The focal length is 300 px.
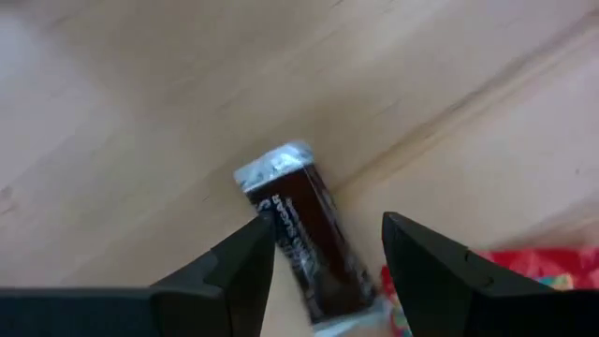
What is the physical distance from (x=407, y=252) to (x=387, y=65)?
0.064 m

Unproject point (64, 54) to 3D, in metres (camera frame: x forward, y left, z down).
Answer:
(0.112, 0.089, -0.044)

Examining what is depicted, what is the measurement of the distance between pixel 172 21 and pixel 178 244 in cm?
8.6

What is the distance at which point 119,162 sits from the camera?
119 mm

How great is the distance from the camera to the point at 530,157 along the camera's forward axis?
110 mm

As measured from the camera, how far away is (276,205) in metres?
0.107

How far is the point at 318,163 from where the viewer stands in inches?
4.52

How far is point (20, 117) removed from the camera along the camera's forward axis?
118 mm

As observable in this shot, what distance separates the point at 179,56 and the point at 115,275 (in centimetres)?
9.5

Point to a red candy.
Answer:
(524, 267)

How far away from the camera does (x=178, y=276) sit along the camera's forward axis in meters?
0.062

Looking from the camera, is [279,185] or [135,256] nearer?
[279,185]

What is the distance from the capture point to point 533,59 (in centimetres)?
10.4

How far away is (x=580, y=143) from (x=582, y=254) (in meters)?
0.041

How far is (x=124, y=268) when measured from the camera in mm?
128

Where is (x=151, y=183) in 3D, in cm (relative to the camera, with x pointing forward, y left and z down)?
(12.0, 6.0, 0.5)

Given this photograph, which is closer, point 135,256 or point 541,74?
point 541,74
